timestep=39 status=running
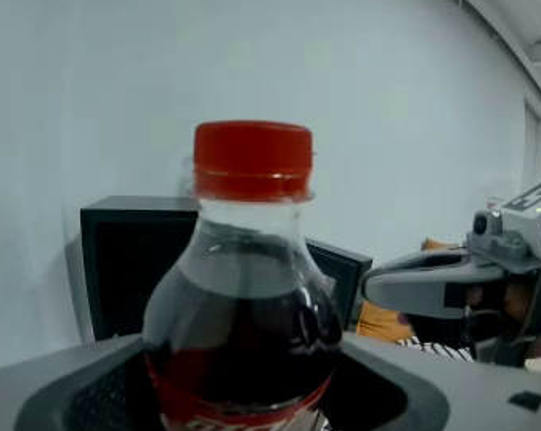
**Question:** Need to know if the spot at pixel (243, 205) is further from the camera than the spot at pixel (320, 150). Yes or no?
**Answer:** No.

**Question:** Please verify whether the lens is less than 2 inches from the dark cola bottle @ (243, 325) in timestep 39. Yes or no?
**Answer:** No.

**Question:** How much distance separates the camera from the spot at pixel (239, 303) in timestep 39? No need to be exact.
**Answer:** Around 3 inches.

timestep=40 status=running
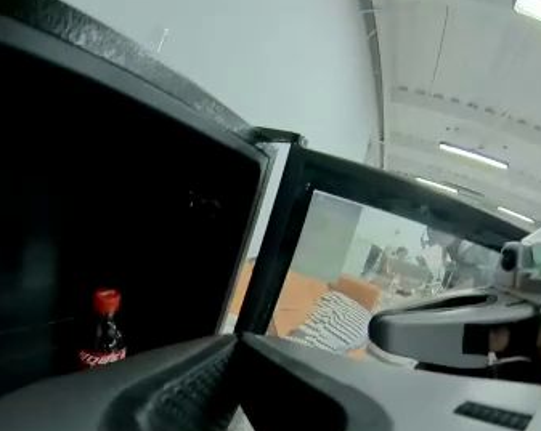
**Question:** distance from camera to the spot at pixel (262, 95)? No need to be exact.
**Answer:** Around 35 inches.

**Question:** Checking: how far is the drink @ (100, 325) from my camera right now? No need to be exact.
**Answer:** Around 9 inches.

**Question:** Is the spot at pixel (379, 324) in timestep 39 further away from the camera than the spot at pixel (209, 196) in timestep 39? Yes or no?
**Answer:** Yes.

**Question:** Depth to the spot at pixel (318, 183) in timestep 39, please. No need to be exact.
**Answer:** Around 46 inches.

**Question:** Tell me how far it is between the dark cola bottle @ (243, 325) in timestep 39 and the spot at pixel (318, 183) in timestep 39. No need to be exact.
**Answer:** Around 45 inches.

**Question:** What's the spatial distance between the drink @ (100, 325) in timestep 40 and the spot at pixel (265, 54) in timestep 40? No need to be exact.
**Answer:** Around 38 inches.

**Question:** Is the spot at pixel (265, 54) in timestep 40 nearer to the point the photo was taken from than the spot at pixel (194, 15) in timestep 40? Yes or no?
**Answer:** No.

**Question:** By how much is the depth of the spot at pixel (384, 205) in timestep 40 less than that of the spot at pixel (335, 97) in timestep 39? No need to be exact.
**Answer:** 32 inches.

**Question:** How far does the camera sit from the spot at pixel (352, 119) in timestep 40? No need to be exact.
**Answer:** Around 90 inches.

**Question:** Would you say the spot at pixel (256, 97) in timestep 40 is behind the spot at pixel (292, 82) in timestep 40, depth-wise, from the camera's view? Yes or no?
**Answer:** No.

